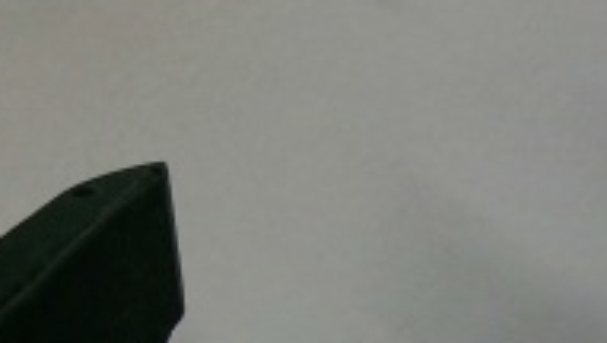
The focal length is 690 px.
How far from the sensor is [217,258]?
16.3 centimetres

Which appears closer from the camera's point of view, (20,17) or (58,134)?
(58,134)

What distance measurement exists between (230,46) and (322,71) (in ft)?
0.11

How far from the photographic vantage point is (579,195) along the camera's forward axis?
13.6 centimetres

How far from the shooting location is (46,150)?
208 millimetres

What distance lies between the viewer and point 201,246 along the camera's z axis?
0.17 meters

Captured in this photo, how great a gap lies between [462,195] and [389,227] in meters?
0.02

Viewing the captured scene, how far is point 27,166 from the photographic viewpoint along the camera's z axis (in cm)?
20.8

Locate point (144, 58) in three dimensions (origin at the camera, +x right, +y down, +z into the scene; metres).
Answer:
(-0.046, -0.034, 0.218)

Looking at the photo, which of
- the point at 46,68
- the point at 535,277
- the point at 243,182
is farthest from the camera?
the point at 46,68

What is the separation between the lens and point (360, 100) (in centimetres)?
17.5

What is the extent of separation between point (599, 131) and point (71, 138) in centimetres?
14.3

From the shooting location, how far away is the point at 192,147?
0.19m

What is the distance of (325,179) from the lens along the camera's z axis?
0.16 m

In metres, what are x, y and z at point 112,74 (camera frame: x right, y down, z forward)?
(-0.055, -0.029, 0.219)

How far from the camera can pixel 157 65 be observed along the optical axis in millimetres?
215

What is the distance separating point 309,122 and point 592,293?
0.08 metres

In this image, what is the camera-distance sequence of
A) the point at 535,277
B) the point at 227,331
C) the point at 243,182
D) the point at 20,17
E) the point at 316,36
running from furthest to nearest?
the point at 20,17
the point at 316,36
the point at 243,182
the point at 227,331
the point at 535,277

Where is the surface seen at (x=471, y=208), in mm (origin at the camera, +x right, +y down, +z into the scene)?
(36, 8, 144)

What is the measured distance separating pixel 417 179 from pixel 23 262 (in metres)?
0.10

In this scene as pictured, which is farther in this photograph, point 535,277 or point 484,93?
point 484,93

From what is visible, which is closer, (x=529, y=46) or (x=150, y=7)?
(x=529, y=46)

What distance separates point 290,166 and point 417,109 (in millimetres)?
34
